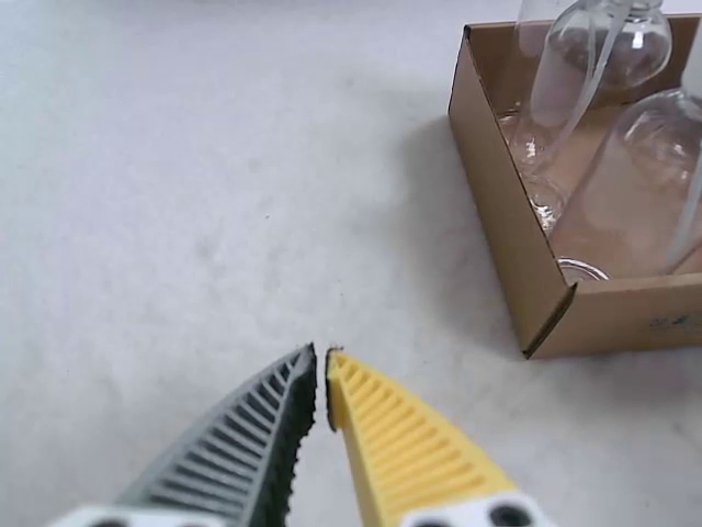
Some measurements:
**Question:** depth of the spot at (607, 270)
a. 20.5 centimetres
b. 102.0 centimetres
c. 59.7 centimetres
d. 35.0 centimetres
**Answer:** a

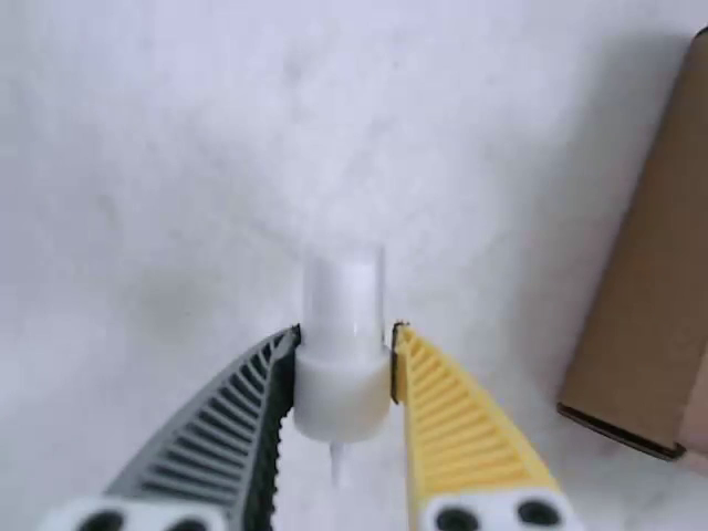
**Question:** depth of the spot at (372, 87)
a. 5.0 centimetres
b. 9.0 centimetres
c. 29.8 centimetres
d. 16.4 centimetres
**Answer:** d

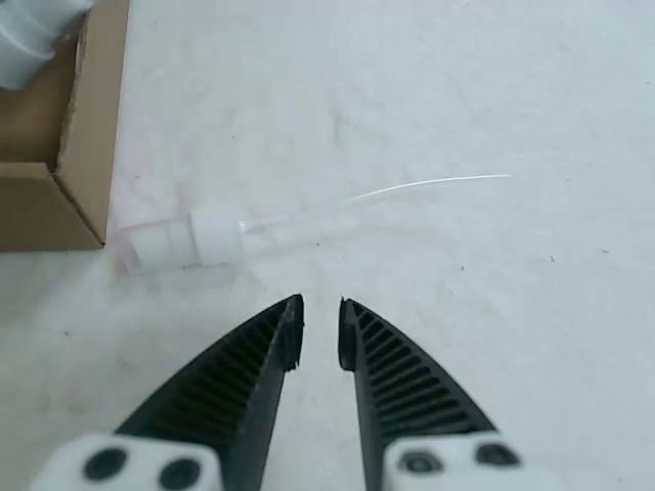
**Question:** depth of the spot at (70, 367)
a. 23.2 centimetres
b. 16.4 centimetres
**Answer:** b

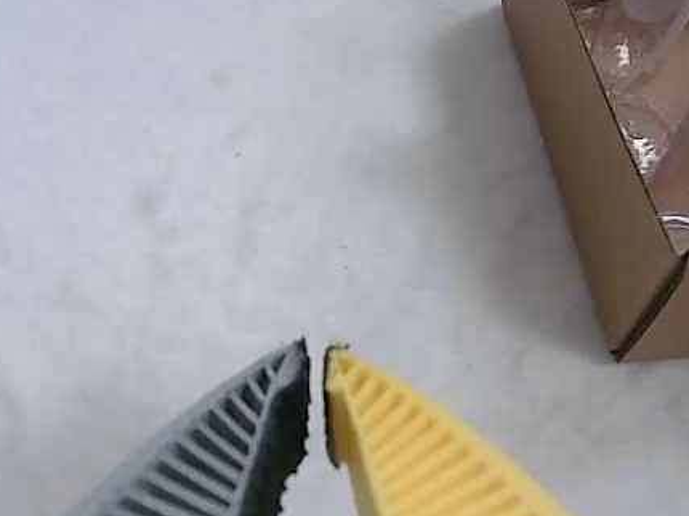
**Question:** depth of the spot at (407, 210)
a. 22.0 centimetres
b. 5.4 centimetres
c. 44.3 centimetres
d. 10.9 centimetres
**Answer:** a

